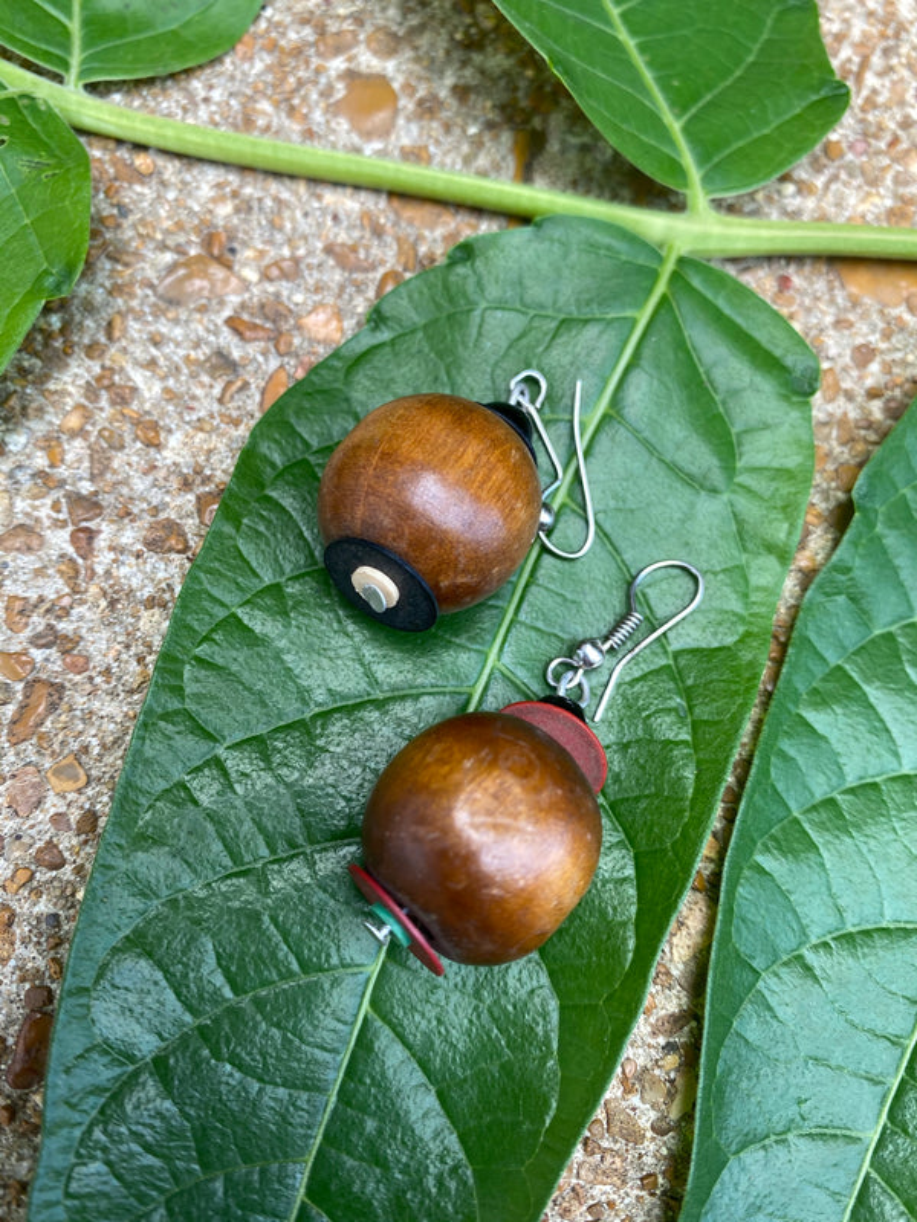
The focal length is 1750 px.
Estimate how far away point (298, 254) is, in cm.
21.6
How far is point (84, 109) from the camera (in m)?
0.207
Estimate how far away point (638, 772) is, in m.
0.188
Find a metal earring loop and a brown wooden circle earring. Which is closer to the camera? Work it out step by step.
Metal earring loop: at (555, 462), depth ≈ 19.6 cm
Brown wooden circle earring: at (497, 814), depth ≈ 16.6 cm
Compare the depths: 16.6 < 19.6
Closer: brown wooden circle earring
